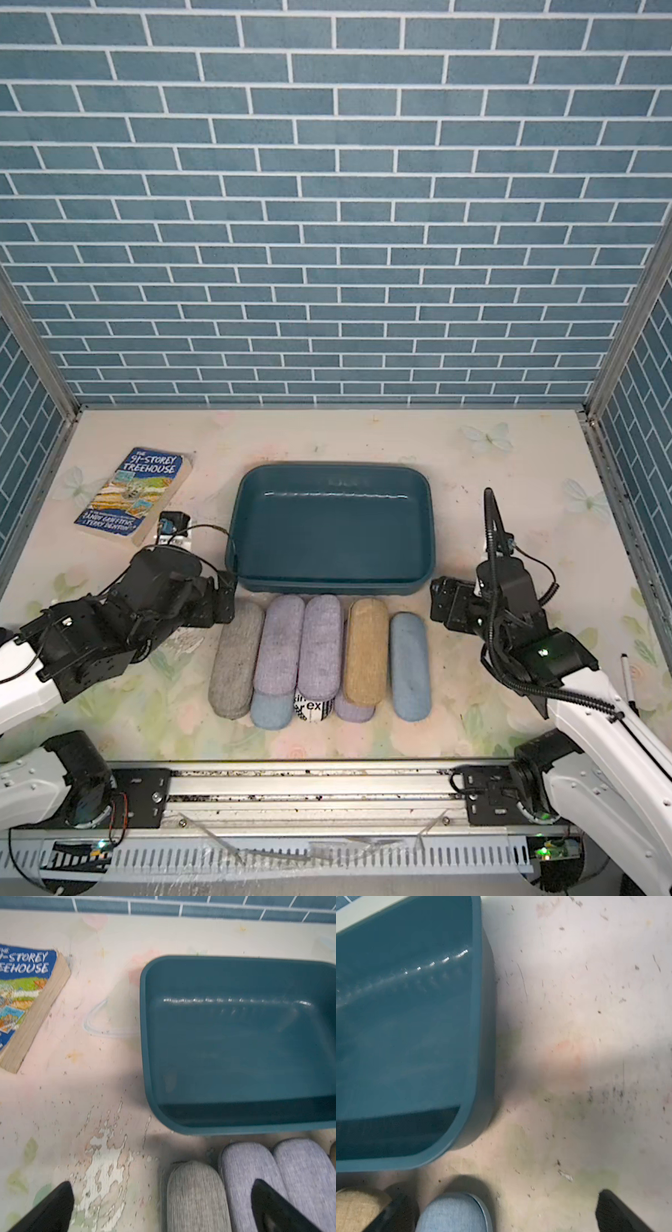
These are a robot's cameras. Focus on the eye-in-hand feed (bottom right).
Aligning the TCP with the light blue case seen at (449, 1228) requires a shift to the left.
In camera coordinates, the light blue case seen at (449, 1228) has a depth of sixteen centimetres.
